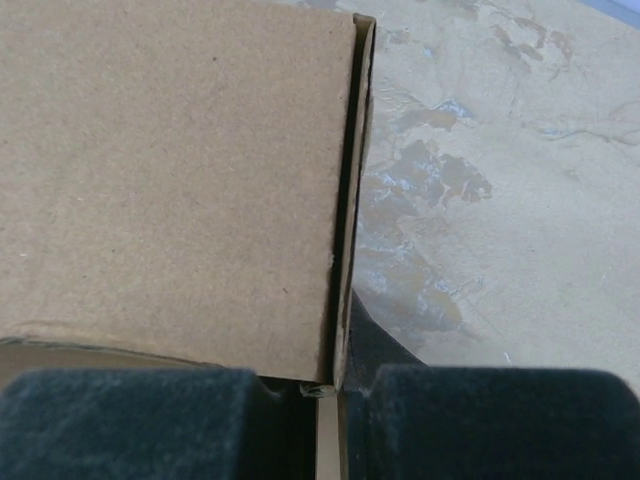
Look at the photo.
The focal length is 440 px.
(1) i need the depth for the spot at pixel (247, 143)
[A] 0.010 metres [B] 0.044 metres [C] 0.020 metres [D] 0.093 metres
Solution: D
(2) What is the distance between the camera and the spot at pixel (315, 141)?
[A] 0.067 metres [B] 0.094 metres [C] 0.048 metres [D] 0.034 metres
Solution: B
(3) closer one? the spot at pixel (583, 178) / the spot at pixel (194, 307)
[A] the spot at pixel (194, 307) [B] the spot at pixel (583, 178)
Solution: A
